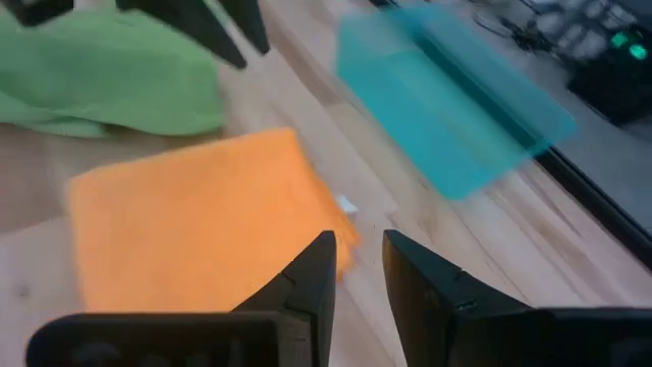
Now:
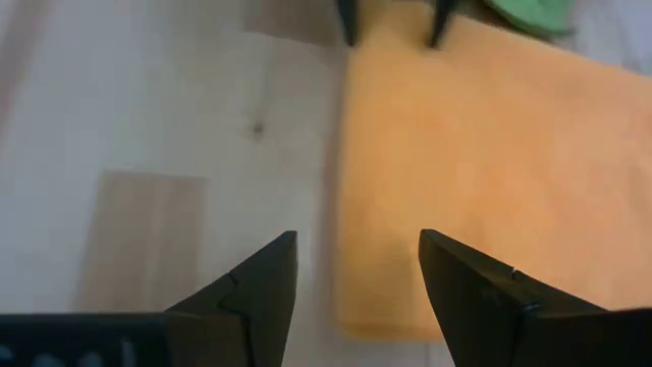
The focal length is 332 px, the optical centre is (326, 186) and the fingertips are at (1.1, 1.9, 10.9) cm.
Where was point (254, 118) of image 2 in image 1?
[20, 287]
